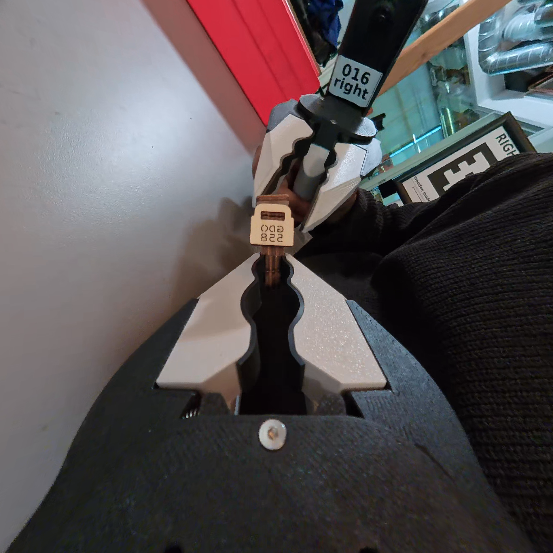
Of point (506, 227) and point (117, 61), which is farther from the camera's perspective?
point (506, 227)

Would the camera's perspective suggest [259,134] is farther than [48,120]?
Yes

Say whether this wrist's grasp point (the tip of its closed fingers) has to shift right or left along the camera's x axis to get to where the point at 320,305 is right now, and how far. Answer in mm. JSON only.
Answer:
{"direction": "right", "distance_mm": 17}

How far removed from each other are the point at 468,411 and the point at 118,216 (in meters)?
0.236

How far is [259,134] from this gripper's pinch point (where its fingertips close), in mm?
287

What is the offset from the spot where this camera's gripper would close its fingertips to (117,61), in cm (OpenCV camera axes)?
(-11.1, -13.6, 1.0)

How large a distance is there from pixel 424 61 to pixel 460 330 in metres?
2.994

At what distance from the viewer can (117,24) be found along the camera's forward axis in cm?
17.6

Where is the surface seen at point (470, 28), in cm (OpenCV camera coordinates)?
(160.9, -205.4, 192.1)

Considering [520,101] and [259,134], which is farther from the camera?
[520,101]

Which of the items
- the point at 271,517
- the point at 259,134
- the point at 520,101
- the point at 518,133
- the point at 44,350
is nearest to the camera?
the point at 271,517

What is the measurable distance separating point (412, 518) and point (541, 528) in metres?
0.153

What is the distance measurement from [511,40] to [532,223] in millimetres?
4128

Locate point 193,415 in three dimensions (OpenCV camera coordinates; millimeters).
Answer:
(-22, 36, 60)

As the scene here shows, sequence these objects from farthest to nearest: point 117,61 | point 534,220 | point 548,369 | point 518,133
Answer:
point 518,133
point 534,220
point 117,61
point 548,369

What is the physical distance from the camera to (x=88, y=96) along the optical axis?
0.133 metres

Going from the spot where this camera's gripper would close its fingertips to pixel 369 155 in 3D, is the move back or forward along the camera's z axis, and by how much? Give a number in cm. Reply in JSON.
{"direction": "forward", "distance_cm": 3.0}

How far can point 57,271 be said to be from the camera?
0.092 m

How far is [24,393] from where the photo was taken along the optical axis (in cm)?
7.4

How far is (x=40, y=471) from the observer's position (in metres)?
0.071

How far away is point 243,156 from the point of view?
27.8cm

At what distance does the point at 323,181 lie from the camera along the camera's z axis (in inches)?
5.74

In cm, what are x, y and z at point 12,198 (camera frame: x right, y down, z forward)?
(-10.1, -3.0, 8.9)

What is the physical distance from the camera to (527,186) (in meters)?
0.229

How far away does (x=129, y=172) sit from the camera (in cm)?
13.8

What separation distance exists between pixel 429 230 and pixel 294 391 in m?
0.258

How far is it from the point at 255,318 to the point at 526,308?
7.87 inches
